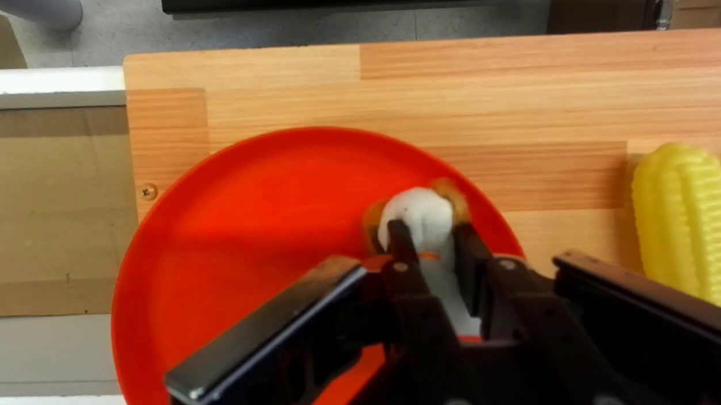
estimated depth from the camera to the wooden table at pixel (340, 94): 7.7 inches.
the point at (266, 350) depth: 3.6 inches.
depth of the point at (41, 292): 12.4 inches.
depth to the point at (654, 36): 7.3 inches.
